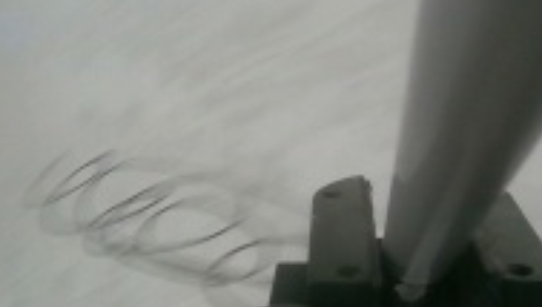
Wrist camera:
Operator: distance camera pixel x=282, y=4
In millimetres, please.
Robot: Roughly 176 millimetres
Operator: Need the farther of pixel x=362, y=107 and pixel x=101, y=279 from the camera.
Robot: Pixel x=101, y=279
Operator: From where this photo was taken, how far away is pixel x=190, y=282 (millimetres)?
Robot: Roughly 157 millimetres
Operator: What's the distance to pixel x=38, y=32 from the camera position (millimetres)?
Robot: Roughly 246 millimetres
